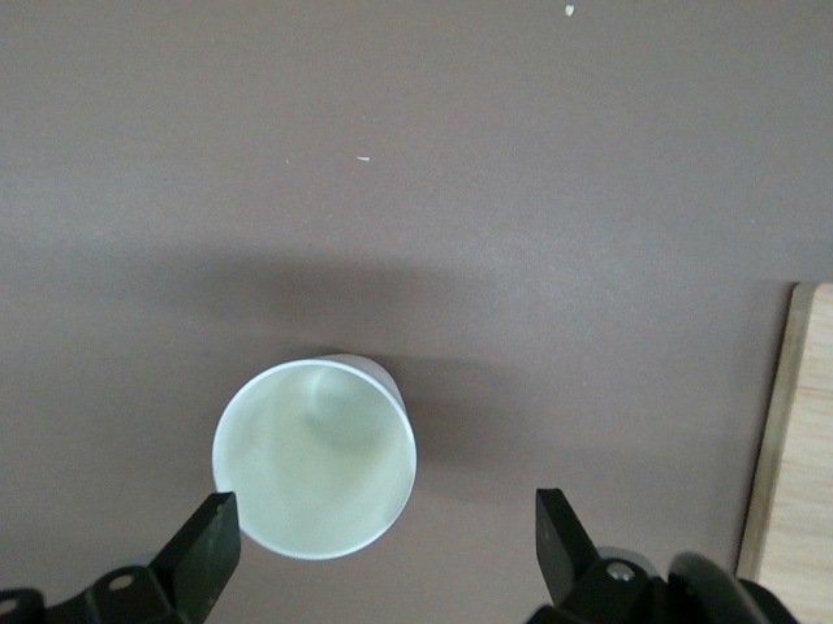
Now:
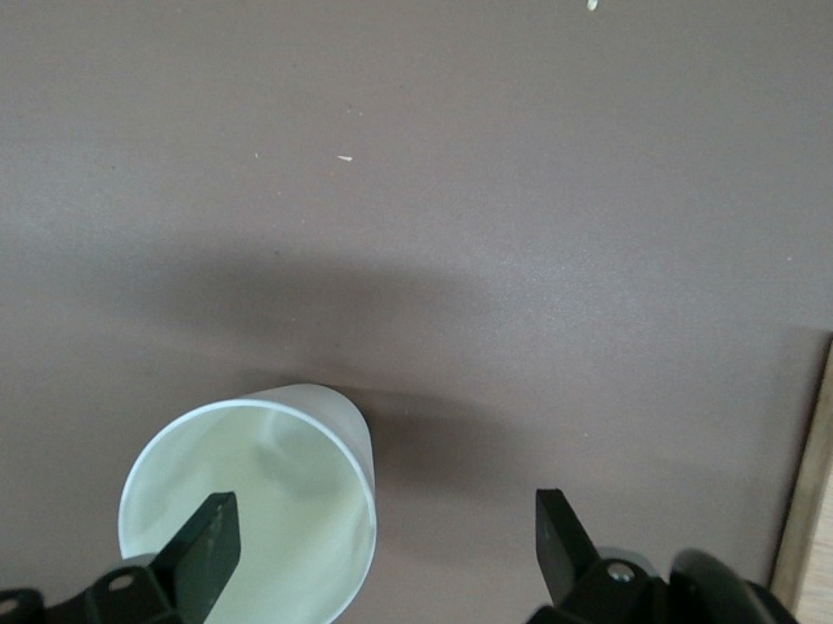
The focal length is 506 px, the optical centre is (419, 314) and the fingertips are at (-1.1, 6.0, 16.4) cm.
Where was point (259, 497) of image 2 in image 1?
[311, 451]
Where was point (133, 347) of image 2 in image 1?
[194, 332]
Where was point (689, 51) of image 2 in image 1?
[656, 45]
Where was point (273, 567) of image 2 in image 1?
[328, 503]
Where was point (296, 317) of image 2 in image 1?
[330, 298]
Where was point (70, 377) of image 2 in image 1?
[143, 360]
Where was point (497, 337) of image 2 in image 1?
[504, 305]
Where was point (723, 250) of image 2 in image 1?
[695, 216]
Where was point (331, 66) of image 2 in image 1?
[346, 79]
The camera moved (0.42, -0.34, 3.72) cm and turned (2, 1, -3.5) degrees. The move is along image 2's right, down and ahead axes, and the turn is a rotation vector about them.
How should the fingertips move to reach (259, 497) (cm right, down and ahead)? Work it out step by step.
Match in image 1: (311, 451)
Lens distortion: small
Without the rotation = (311, 451) rotated by (-2, -1, 3.5) degrees = (292, 463)
Shift in y = 463 − 497 = -34 px
Pixels from centre = 463 − 314 = 149 px
Depth = (focal length × move down − pixels from centre × move ahead) / shift = (506 × (-0.34) − 149 × 3.72) / (-34) = (-172.04 − 554.28) / (-34) = -726.32 / (-34) = 21.4 cm
Right of the camera = (x − centre x) × depth / focal length = (259 − 419) × 21.4 / 506 = -6.8 cm
Down from the camera = (y − centre y) × depth / focal length = (497 − 314) × 21.4 / 506 = 7.7 cm
Offset = (right, down, depth) − fingertips = (-6.8, 7.7, 21.4) − (-1.1, 6.0, 16.4) = (-5.7, 1.7, 5.0) cm
Would the fingertips close on that exact spot? no
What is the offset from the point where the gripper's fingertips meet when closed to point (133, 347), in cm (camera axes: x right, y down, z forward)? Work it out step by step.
Match in image 1: (194, 332)
Lens distortion: small
Without the rotation = (194, 332) rotated by (-2, -1, 3.5) degrees = (182, 336)
Shift in x = 182 − 133 = 49 px
Pixels from centre = 182 − 419 = -237 px
Depth = (focal length × move right − pixels from centre × move ahead) / shift = (506 × 0.42 − (-237) × 3.72) / 49 = (212.52 − (-881.64)) / 49 = 1094.16 / 49 = 22.3 cm
Right of the camera = (x − centre x) × depth / focal length = (133 − 419) × 22.3 / 506 = -12.6 cm
Down from the camera = (y − centre y) × depth / focal length = (347 − 314) × 22.3 / 506 = 1.5 cm
Offset = (right, down, depth) − fingertips = (-12.6, 1.5, 22.3) − (-1.1, 6.0, 16.4) = (-11.5, -4.5, 5.9) cm
Would the fingertips close on that exact spot? no
